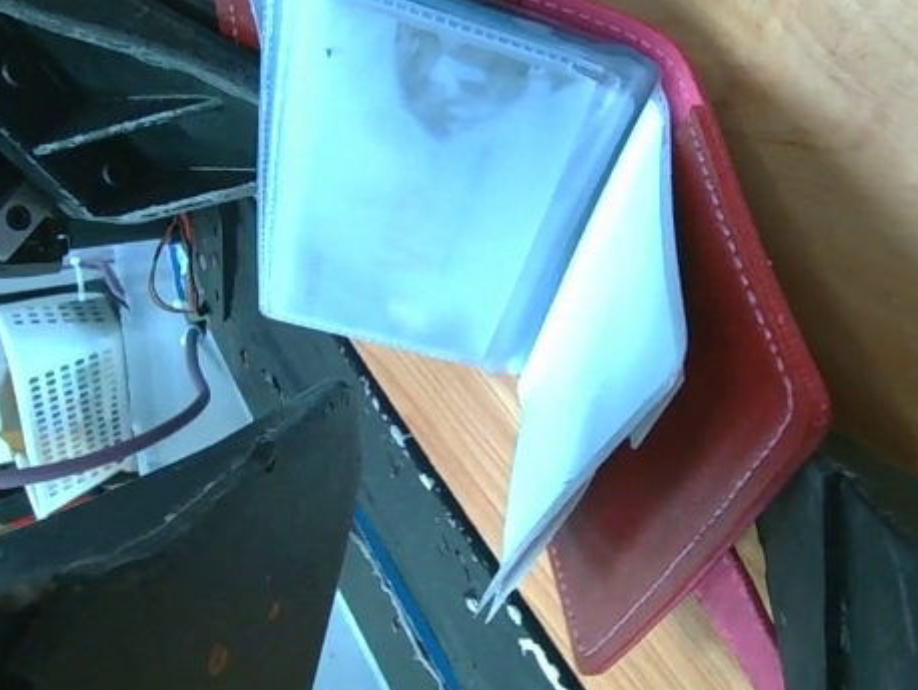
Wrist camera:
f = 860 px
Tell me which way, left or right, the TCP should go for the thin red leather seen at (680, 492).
Measured against the claw, the thin red leather seen at (680, 492) lies right.
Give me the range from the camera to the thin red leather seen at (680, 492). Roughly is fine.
The picture puts the thin red leather seen at (680, 492) at a depth of 134 millimeters.
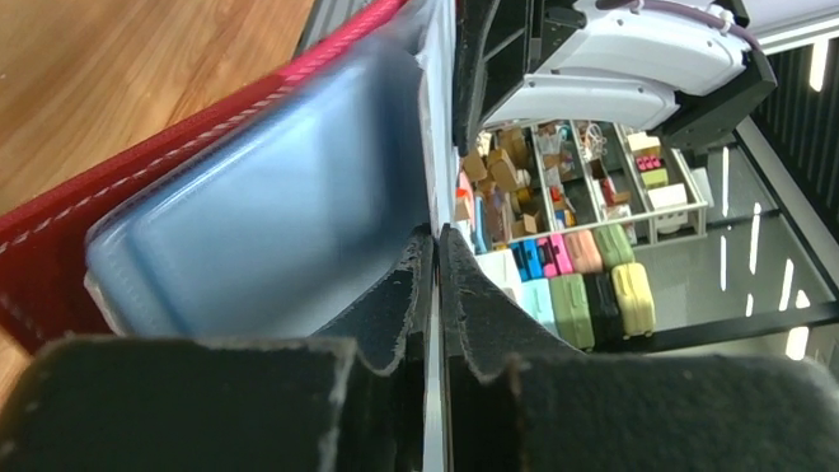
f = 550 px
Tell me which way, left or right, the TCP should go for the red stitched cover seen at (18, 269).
Measured against the claw, the red stitched cover lies left.
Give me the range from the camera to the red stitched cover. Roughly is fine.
The picture puts the red stitched cover at a depth of 82 millimeters.
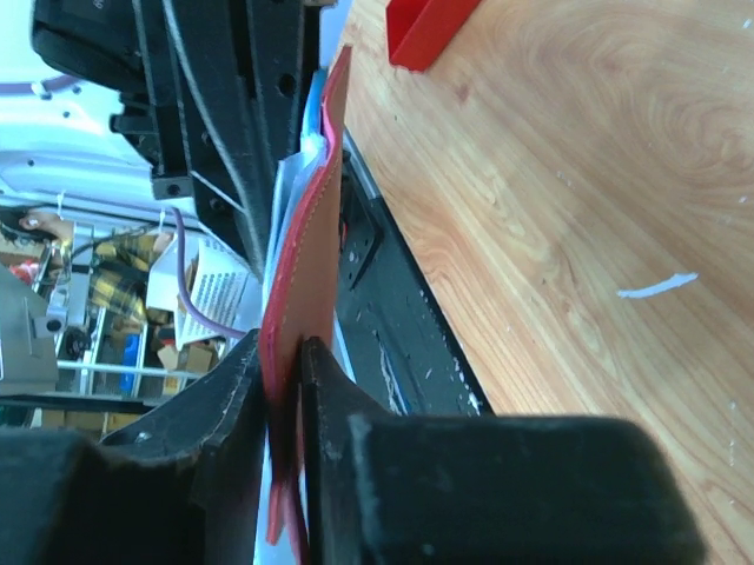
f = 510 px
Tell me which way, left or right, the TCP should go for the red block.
Measured against the claw, the red block lies right.
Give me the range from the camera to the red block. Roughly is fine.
The picture puts the red block at a depth of 371 millimeters.
